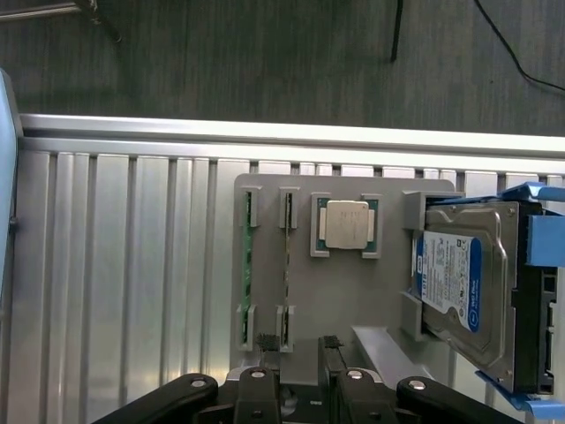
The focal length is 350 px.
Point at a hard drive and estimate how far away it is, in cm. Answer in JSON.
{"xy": [487, 300], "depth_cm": 20.0}
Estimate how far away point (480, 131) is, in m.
1.180
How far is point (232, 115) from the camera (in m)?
1.168
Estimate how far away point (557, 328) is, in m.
0.180
